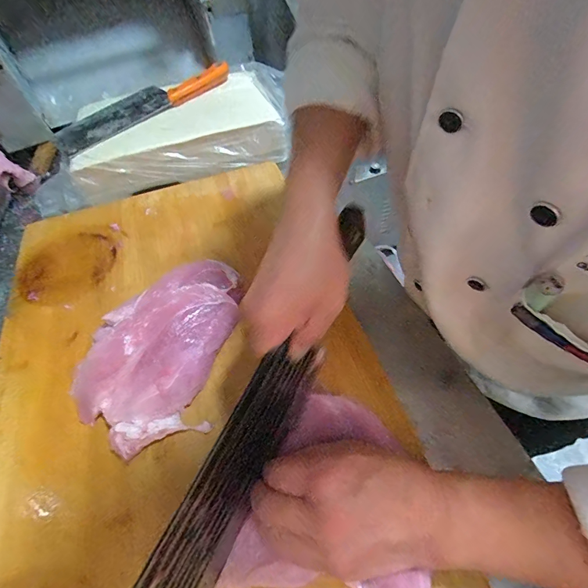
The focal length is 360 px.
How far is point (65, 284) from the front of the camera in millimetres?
427

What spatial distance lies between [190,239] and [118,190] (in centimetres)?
15.7

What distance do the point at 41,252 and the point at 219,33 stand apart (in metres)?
0.513

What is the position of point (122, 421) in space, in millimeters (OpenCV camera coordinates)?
(-146, 109, 310)

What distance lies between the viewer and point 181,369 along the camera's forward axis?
32.7cm

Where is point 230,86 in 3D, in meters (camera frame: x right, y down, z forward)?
(-0.104, -0.343, 0.600)

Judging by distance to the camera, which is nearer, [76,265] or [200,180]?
[76,265]

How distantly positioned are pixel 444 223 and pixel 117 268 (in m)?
0.375

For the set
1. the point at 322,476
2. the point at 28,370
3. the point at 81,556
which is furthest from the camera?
the point at 28,370

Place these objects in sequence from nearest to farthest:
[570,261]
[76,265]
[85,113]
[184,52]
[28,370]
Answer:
[570,261]
[28,370]
[76,265]
[85,113]
[184,52]

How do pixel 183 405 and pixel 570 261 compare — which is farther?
pixel 183 405

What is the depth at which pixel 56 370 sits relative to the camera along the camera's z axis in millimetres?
361

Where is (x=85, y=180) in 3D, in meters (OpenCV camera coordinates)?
(-0.292, -0.159, 0.510)

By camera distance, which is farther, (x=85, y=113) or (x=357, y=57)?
(x=85, y=113)

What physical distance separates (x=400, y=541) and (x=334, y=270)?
0.172 m

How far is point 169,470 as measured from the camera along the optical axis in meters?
0.302

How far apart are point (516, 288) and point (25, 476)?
41.4cm

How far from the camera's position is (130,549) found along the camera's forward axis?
26.9 cm

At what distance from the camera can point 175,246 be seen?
46.0 centimetres

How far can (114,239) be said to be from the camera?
1.552 ft

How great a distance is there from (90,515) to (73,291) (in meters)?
0.242

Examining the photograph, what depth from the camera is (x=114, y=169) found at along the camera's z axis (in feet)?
1.660

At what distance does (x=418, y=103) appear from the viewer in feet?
0.741
